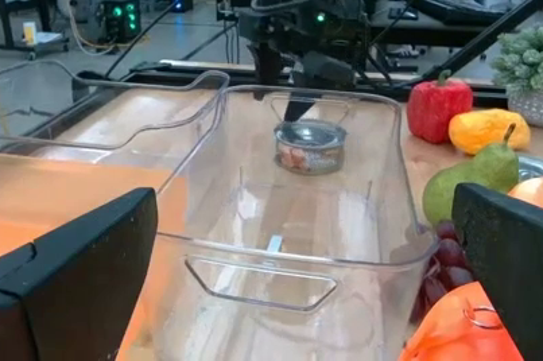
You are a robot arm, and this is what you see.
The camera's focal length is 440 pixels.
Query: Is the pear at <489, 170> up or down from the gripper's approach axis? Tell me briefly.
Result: You'd move down.
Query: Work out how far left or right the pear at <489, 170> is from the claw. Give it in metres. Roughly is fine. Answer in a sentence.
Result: For the fingers to line up with the pear at <489, 170>, the hand should shift 0.17 metres to the right.
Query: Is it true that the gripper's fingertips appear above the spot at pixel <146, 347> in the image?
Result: Yes.
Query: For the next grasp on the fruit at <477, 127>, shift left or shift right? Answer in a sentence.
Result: To reach the fruit at <477, 127>, the hand has to go right.
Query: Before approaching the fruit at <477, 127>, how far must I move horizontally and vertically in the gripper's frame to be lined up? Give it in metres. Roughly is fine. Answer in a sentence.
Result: Move the gripper 0.23 metres to the right and 0.11 metres down.
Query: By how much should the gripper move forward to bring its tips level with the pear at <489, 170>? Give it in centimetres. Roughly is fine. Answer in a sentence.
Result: The fingertips would draw level with the pear at <489, 170> after a forward move of 21 centimetres.
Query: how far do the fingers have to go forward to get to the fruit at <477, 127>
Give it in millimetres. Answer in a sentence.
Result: The forward distance from the fingertips along the gripper's axis to the fruit at <477, 127> is 359 millimetres.
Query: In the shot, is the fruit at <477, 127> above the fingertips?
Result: Yes.
